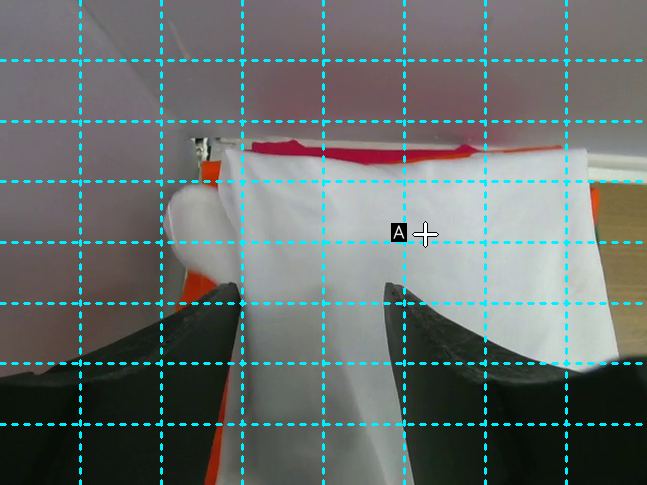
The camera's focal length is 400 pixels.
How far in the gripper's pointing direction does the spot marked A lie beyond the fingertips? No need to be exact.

For the fingertips to be even with the spot marked A, the arm must advance 2 in.

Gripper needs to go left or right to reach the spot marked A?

Compared with the jaws, the spot marked A is off to the right.

